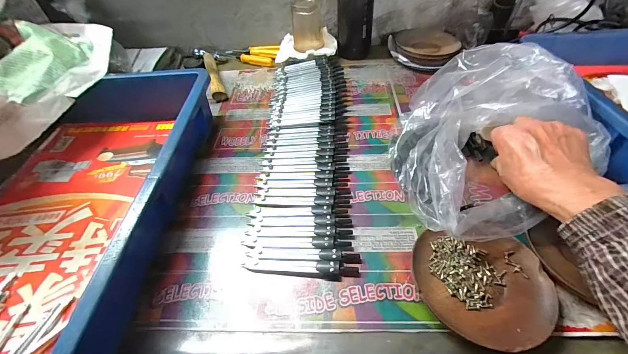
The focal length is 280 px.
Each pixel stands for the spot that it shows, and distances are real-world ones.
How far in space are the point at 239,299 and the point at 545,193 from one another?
0.291m

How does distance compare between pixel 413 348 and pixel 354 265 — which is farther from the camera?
pixel 354 265

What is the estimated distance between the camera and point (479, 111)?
34.9cm

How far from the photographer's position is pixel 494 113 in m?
0.336

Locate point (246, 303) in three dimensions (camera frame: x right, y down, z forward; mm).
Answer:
(-63, 118, 265)

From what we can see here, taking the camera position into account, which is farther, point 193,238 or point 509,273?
point 193,238

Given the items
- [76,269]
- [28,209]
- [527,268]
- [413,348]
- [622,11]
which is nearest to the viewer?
[413,348]

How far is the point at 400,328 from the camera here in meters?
0.244

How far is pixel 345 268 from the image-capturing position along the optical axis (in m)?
0.276

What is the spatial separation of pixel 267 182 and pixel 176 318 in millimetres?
170

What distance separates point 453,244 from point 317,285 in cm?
13.9

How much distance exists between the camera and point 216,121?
0.448m

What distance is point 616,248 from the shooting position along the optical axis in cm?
19.9

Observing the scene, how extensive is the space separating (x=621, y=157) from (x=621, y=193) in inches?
4.49

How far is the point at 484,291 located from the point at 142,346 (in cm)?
30.4

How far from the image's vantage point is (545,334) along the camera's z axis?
0.220 meters

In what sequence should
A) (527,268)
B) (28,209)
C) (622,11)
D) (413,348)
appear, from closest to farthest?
(413,348) → (527,268) → (28,209) → (622,11)

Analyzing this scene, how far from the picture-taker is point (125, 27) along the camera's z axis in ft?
1.727

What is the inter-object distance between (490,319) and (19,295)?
0.436 meters

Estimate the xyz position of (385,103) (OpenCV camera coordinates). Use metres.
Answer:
(0.115, -0.119, 0.457)

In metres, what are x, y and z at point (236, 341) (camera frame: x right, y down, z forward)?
(-0.066, 0.141, 0.243)

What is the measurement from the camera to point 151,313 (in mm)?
266

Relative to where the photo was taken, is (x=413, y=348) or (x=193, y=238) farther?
(x=193, y=238)
